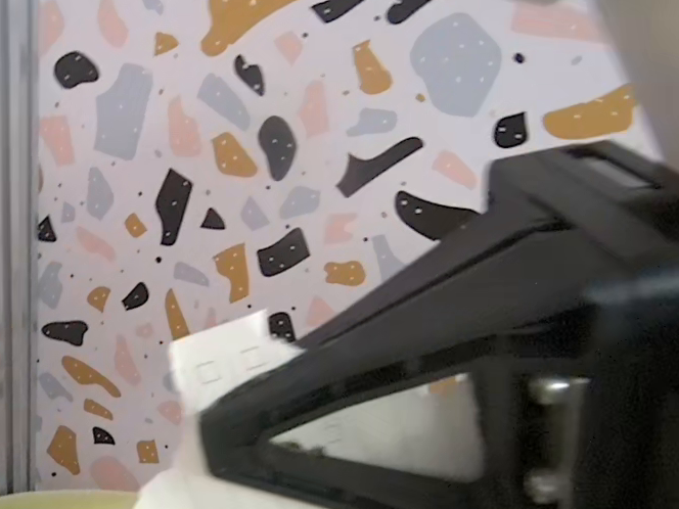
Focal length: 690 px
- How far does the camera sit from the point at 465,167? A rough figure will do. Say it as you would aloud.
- fifty-two centimetres
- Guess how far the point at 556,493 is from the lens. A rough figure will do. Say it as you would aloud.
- thirteen centimetres
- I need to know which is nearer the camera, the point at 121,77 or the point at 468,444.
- the point at 468,444
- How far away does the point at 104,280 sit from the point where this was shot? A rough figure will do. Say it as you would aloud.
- fifty-eight centimetres
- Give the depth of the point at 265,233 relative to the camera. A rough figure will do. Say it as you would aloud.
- fifty-five centimetres
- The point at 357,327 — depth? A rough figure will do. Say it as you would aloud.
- fourteen centimetres
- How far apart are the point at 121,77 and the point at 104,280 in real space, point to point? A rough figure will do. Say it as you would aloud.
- sixteen centimetres
